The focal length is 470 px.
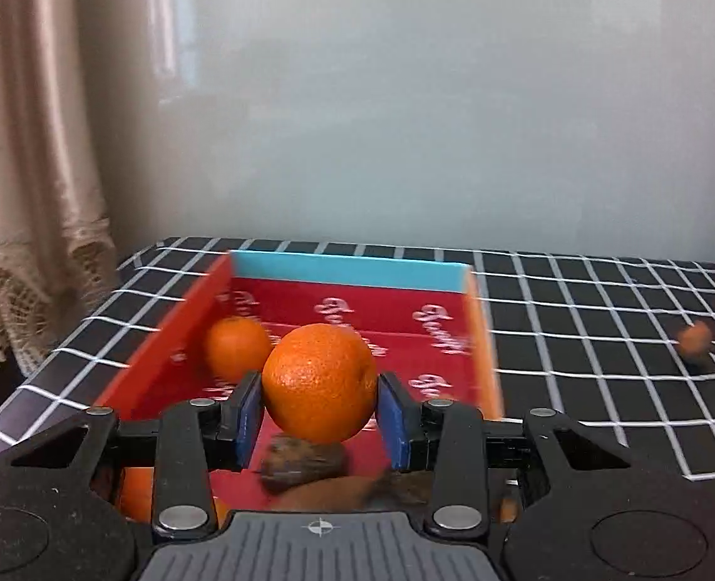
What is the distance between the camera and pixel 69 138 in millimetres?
418

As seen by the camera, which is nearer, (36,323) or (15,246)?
(15,246)

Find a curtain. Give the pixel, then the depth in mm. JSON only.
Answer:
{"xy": [9, 120], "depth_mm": 368}

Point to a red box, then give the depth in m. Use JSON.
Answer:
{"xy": [403, 302], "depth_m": 0.316}

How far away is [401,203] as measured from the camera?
0.49 m

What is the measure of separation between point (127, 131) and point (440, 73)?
0.36 meters

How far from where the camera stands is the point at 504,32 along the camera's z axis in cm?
39.4

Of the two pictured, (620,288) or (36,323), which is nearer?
(620,288)

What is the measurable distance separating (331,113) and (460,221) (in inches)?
6.96

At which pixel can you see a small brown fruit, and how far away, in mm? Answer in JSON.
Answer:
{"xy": [695, 337], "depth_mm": 278}

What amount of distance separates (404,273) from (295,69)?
267 millimetres

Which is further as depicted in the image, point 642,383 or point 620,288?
point 620,288

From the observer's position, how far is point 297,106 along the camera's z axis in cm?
45.5

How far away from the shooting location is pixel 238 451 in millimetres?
97

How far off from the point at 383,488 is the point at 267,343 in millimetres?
144

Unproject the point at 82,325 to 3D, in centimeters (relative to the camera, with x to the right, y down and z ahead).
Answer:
(-21.6, 3.0, 32.5)

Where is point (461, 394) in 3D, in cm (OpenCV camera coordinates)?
(6.2, 6.2, 26.9)

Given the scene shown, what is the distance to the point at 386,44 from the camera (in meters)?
0.42

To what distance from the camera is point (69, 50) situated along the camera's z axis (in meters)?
0.38

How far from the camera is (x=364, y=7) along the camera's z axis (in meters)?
0.40
